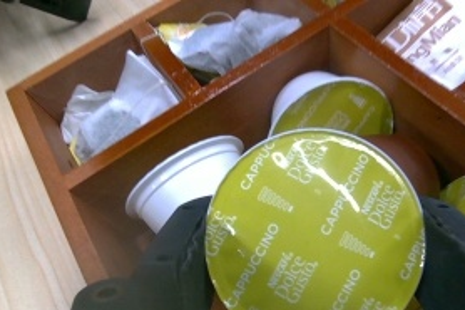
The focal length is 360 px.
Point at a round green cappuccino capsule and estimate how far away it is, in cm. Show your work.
Position in the image: (313, 242)
Edges: (206, 240), (424, 240)
Size in the image = 424 - 206 = 218 px
Real size ≈ 5.0 cm
Depth = focal length × real size / size in the image = 360 × 5.0 / 218 = 8.3 cm
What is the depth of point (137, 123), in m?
0.16
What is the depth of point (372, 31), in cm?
16.3
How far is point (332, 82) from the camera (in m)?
0.13
